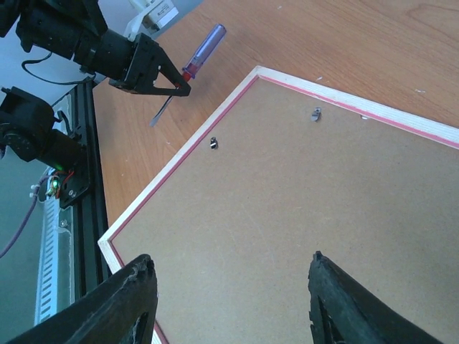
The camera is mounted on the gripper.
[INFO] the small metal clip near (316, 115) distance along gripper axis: 256 millimeters.
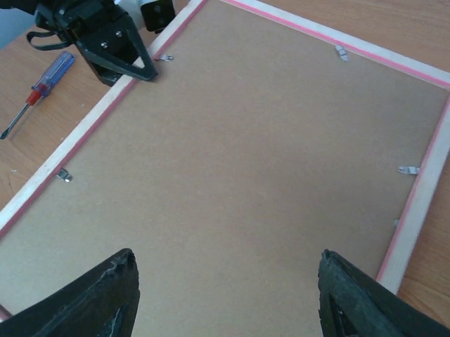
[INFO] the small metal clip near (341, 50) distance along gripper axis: 274 millimeters.
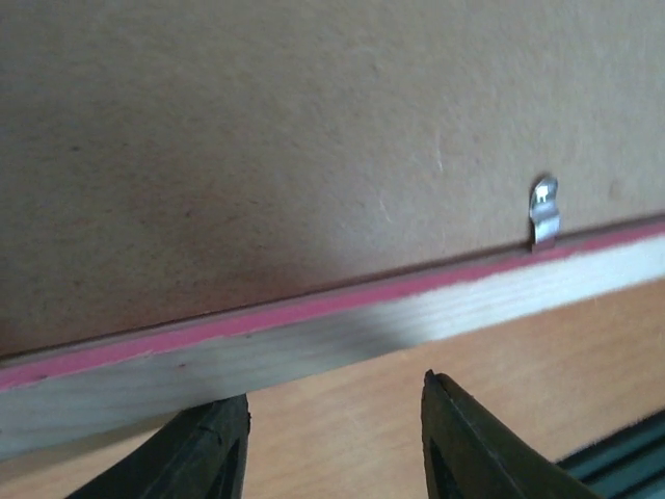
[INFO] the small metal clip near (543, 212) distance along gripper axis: 31 millimeters.
